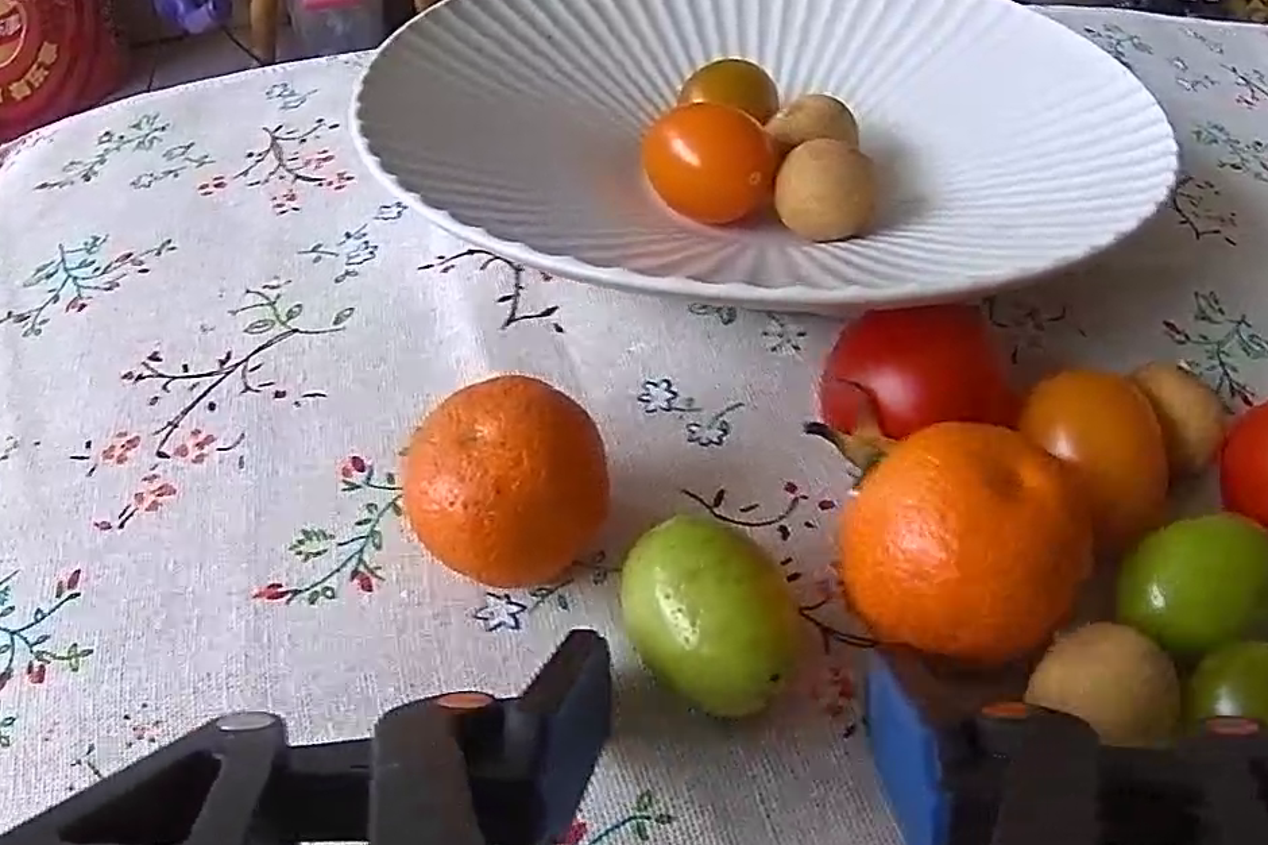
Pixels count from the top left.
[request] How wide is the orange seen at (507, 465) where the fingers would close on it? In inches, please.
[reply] 1.4 inches.
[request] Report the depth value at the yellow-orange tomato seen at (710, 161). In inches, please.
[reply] 9.1 inches.
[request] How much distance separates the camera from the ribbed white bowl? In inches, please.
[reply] 10.0 inches.
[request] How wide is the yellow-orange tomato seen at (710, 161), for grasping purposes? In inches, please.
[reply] 1.3 inches.
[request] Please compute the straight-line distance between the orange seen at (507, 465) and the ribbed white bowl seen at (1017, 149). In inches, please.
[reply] 6.6 inches.
